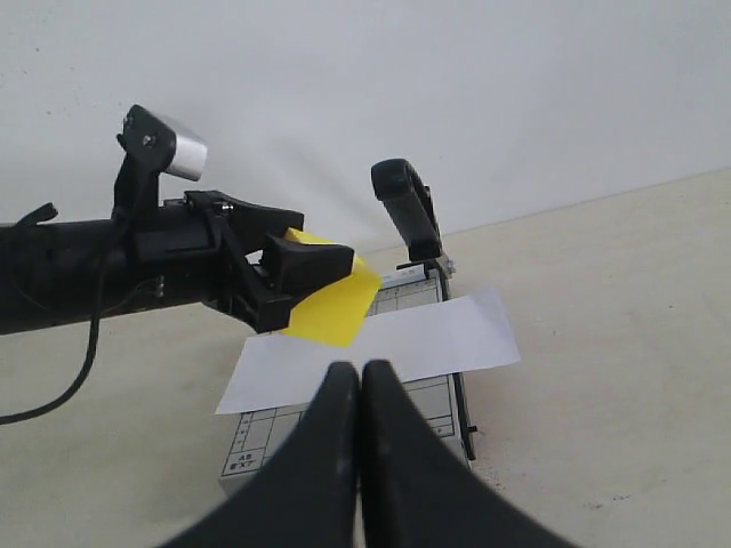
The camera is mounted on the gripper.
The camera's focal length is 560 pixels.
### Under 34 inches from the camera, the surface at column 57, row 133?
yes

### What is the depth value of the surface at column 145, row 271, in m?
It's roughly 0.301 meters from the lens.

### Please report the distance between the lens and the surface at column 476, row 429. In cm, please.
39.4 centimeters, roughly.

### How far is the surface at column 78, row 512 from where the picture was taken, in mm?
Around 479 millimeters.

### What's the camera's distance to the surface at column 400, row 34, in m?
It's roughly 0.572 meters from the lens.

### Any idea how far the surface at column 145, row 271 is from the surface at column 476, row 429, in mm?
About 244 millimeters.

